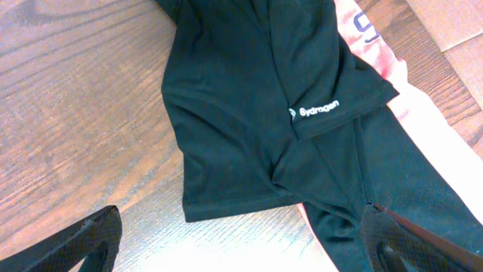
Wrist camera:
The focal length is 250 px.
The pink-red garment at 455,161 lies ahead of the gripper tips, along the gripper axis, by 22 cm.
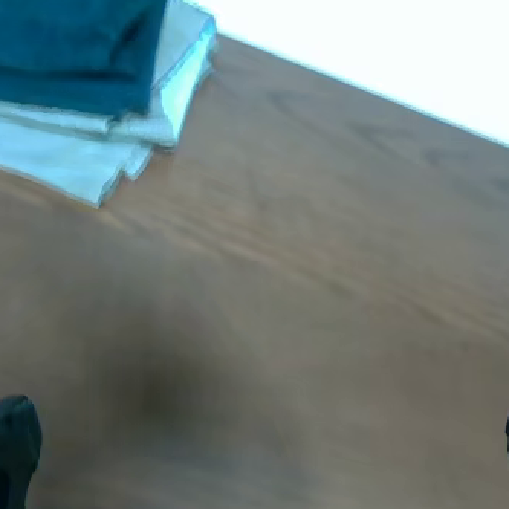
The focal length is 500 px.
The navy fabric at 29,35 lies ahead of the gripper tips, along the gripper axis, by 36 cm.
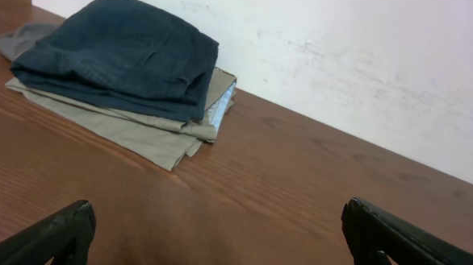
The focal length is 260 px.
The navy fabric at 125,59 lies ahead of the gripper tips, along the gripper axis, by 34 cm.
